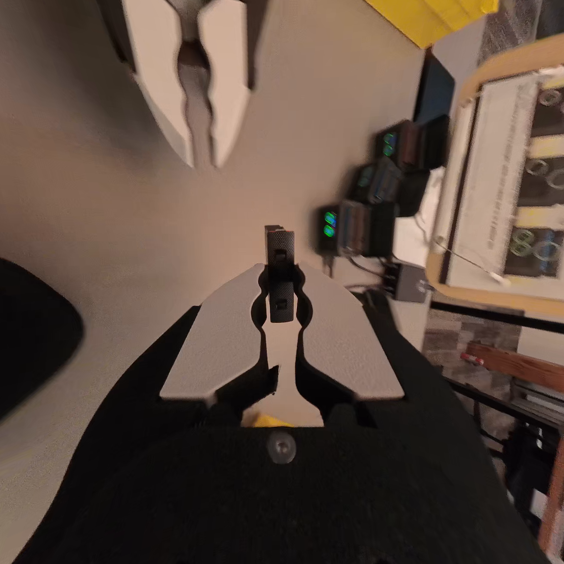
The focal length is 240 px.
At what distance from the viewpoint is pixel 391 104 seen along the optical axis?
1.318ft

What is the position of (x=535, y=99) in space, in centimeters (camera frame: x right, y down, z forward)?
(31.8, -22.9, 29.8)

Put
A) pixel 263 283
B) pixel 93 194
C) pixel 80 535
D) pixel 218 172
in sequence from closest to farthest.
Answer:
1. pixel 80 535
2. pixel 263 283
3. pixel 93 194
4. pixel 218 172

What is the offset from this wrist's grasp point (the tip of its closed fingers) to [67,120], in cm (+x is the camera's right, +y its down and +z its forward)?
(-18.9, -13.3, 6.4)

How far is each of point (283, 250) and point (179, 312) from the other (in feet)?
0.64

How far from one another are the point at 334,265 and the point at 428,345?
6.350 feet

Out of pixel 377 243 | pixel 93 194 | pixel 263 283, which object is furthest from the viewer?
pixel 377 243

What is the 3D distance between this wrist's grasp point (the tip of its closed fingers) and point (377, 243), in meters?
0.23

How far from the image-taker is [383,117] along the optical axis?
39.6cm

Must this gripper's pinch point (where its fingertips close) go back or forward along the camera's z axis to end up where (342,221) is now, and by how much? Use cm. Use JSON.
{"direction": "forward", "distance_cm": 17.0}

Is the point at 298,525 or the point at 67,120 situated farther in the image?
the point at 67,120

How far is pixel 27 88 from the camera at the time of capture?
0.637 ft

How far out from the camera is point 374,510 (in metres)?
0.04

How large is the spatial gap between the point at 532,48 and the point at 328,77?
0.26 meters

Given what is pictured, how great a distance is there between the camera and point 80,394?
23.5cm

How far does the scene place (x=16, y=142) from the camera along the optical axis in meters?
0.20

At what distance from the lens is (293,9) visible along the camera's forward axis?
298 mm

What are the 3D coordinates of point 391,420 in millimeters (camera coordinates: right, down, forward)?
(27, 34, 58)

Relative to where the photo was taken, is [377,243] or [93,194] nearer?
[93,194]

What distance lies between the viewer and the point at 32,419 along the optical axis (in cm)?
21.9

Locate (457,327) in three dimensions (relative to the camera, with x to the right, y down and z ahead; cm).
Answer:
(155.0, 40.7, 209.3)

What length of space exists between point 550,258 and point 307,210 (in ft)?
0.98

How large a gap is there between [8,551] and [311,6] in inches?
26.92

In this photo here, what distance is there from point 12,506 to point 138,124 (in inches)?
14.93

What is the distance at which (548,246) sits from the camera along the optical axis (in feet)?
0.93

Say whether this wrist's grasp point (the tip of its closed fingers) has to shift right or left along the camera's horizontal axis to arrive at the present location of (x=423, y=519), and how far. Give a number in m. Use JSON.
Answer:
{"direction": "right", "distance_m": 0.024}

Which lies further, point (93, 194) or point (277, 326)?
point (277, 326)
